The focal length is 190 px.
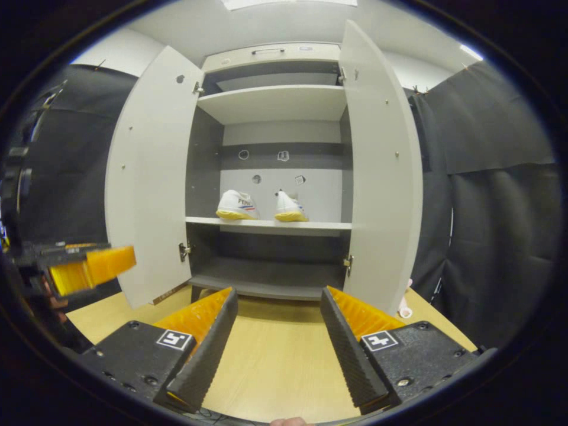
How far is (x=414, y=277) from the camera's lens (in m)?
0.869

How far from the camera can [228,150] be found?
0.739 m

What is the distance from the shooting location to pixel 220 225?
748 millimetres

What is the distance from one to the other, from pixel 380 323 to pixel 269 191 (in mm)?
684

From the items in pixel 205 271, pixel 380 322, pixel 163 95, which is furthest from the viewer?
pixel 205 271

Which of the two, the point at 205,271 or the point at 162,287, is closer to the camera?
the point at 162,287

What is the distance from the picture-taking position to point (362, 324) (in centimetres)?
8.7

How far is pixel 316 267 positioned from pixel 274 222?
29.3 centimetres

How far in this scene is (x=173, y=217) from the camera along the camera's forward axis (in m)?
0.448

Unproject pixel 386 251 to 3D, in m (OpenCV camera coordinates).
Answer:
(0.152, 0.064, 0.245)

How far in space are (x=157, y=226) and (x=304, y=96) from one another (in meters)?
0.600

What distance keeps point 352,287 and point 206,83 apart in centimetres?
85.6

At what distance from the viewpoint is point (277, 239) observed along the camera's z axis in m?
0.719

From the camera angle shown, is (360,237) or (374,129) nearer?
(374,129)

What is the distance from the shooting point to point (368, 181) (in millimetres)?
331

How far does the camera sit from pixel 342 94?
1.508ft

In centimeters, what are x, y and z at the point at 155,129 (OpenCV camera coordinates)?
(-30.7, -23.3, 33.4)

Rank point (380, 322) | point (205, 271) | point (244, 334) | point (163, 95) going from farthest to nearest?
point (205, 271) → point (244, 334) → point (163, 95) → point (380, 322)

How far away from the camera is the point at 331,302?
12.0cm

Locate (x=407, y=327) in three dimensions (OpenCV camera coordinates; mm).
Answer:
(65, 67, 65)

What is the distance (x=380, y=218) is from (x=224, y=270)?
51.7 centimetres

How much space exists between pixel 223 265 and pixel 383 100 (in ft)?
2.284

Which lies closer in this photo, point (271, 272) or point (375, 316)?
point (375, 316)
